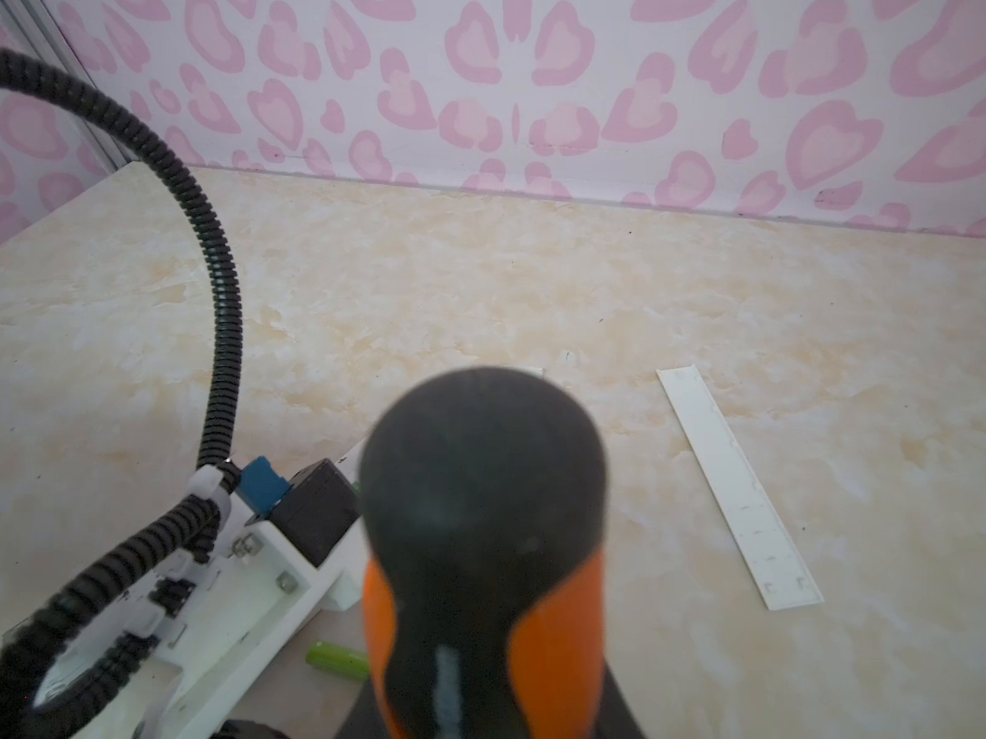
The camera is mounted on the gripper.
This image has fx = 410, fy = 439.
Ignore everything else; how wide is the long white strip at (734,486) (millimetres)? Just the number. 30
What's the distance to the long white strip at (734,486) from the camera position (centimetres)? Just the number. 25.1
